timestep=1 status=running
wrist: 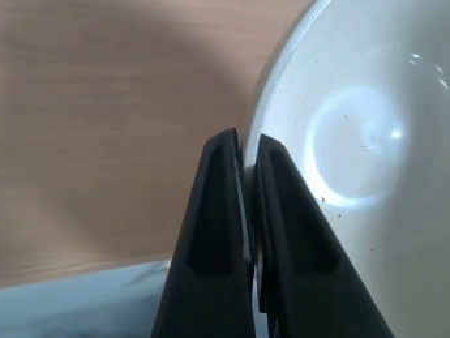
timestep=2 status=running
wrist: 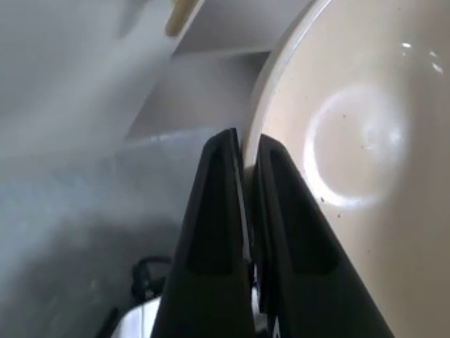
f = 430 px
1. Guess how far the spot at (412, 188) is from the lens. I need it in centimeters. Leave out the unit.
17.2
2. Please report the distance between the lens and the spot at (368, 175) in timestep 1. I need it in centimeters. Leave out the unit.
16.6
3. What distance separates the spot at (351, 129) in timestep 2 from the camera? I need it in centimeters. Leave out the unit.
16.3
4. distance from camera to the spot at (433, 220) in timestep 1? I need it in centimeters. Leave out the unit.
16.7
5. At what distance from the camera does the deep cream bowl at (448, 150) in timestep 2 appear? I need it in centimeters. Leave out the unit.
16.9
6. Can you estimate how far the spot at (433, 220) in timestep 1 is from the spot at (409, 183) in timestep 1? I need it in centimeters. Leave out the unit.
1.7
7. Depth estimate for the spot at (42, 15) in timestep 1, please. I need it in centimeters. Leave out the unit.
20.7
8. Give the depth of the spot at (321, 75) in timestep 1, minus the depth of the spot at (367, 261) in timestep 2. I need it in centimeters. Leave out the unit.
-2.3
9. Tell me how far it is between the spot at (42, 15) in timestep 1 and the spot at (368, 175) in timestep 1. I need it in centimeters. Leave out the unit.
17.2
